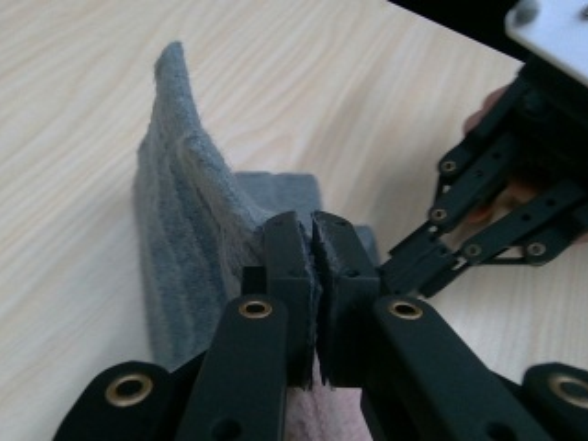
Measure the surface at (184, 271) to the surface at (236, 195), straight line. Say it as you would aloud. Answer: six centimetres
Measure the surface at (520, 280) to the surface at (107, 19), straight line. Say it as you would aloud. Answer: thirty-two centimetres
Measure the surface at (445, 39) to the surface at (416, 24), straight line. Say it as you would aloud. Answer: three centimetres
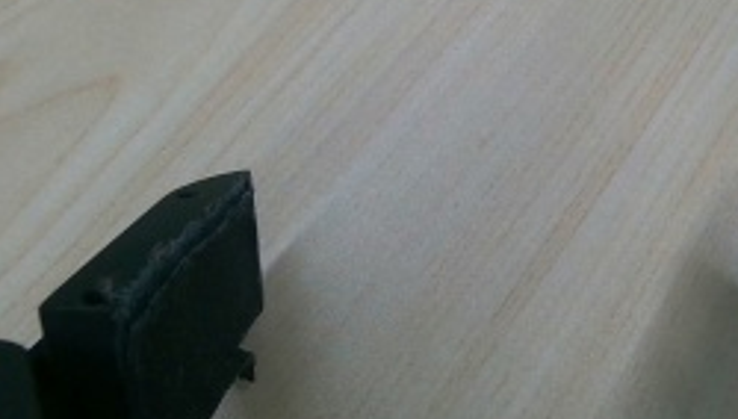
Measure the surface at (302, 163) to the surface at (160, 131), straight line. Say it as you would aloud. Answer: three centimetres
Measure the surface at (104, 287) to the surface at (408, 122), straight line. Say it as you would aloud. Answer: seven centimetres
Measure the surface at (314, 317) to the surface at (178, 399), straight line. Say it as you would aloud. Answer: three centimetres
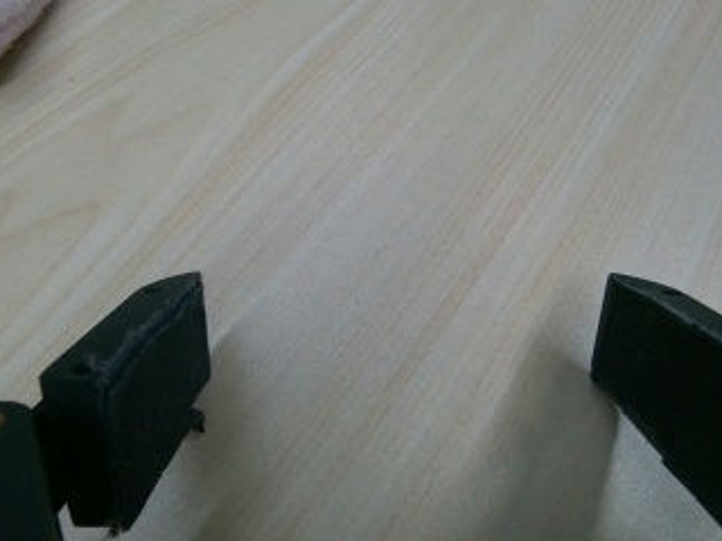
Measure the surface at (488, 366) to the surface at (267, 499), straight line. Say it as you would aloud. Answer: five centimetres
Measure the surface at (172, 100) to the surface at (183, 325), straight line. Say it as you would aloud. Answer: nine centimetres
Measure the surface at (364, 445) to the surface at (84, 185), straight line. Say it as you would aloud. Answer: ten centimetres
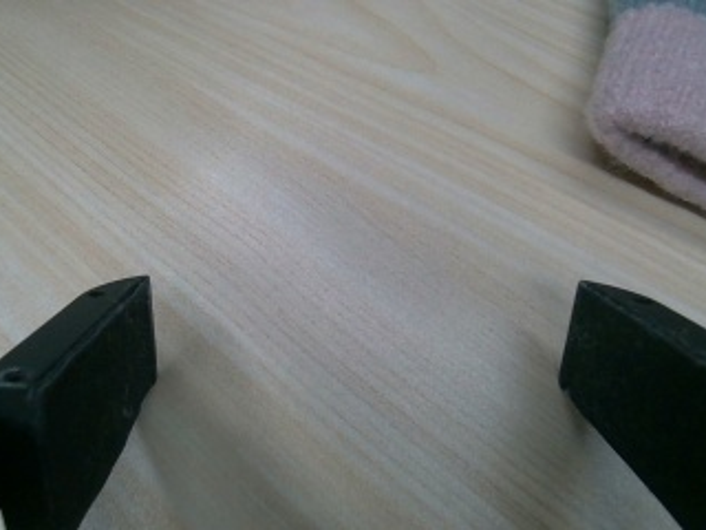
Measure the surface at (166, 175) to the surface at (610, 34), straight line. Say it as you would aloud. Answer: thirteen centimetres
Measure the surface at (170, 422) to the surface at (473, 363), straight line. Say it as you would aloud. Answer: six centimetres
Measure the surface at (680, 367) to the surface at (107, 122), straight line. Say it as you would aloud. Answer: fourteen centimetres
